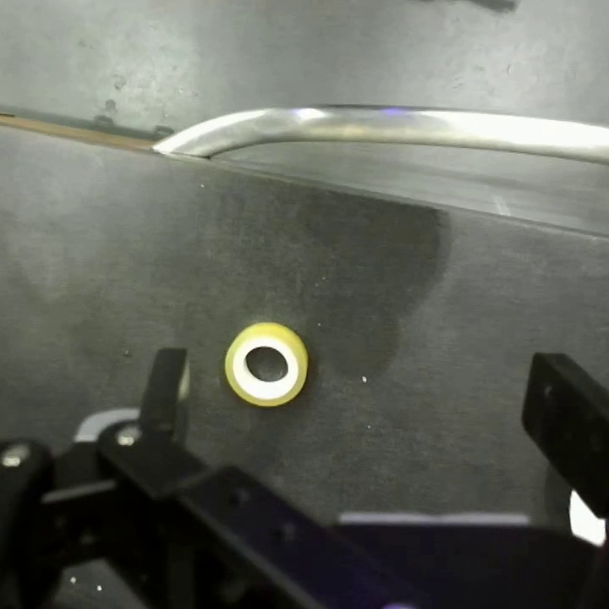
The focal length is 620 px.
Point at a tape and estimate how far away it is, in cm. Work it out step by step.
Pixel: (261, 392)
Edge pixels: (266, 322), (266, 406)
Size in pixels = 406 − 322 = 84 px
Actual size ≈ 4.7 cm
Distance from the camera = focal length × actual size / size in pixels = 620 × 4.7 / 84 = 34.7 cm
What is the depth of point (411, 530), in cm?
9.4
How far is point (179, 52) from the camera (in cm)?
116.4
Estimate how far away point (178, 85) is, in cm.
117.8
